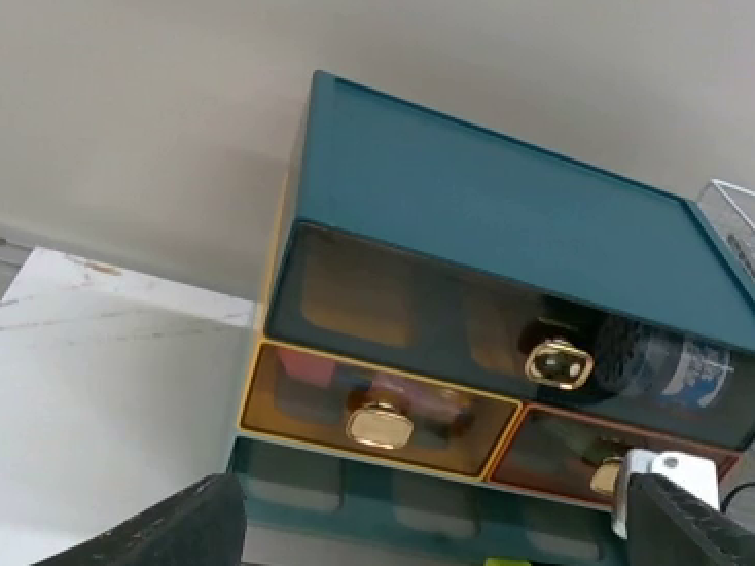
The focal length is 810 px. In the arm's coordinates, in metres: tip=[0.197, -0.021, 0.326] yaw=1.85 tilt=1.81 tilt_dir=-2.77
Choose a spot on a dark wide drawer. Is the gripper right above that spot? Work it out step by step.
Dark wide drawer: at (414, 299)
Where the gripper would land: below the image
Offset right in the image ≈ 0.023 m
Offset up in the image ≈ 0.279 m
Image right, in the arm's axes = (cos(yaw), sin(yaw)) = (cos(1.85), sin(1.85)) = (-0.276, 0.961)
Image up, in the arm's axes = (-sin(yaw), cos(yaw)) = (-0.961, -0.276)
Move = offset right × image right + offset up × image up = 0.023 × (-0.276, 0.961) + 0.279 × (-0.961, -0.276) = (-0.274, -0.055) m
Goal = tip + move = (0.197, -0.021) + (-0.274, -0.055) = (-0.077, -0.076) m
Length of the move = √((-0.274)² + (-0.055)²) = 0.279 m
Lined up (within 0.02 m)? 0.279 ≥ 0.02, so no
